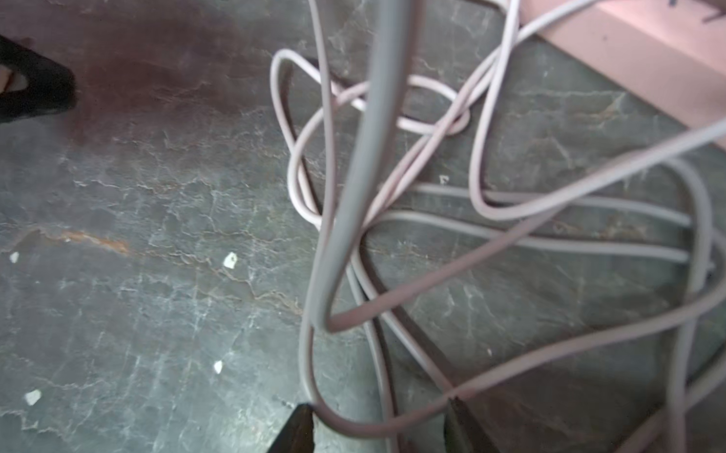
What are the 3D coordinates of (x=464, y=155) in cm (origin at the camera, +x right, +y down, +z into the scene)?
(4.4, -2.9, 14.2)

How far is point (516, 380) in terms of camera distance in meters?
0.112

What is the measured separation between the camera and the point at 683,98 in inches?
4.43

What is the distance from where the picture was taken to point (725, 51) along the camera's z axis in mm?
100

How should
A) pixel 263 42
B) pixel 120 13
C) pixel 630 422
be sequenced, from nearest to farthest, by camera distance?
pixel 630 422, pixel 263 42, pixel 120 13

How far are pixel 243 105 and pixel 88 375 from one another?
14.6cm

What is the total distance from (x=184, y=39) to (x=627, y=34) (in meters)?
0.235

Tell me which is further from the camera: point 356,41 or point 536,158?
point 356,41

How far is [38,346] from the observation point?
0.171m

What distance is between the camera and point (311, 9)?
0.194 meters

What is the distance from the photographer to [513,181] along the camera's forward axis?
0.133 m

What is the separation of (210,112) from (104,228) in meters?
0.083

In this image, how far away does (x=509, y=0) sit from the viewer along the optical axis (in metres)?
0.135

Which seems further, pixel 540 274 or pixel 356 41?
pixel 356 41

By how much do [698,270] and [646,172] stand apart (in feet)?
0.119

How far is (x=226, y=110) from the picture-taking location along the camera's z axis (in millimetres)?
187

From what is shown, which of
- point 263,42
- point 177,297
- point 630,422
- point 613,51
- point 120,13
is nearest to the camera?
point 630,422

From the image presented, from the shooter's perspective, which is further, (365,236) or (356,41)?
(356,41)

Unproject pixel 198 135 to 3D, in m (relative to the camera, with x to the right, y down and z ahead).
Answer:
(-0.091, -0.047, 0.187)

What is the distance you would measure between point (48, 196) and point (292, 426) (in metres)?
0.217

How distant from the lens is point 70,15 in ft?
0.850

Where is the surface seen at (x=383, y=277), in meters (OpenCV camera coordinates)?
(0.009, 0.020, 0.136)

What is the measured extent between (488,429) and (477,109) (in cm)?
12.0
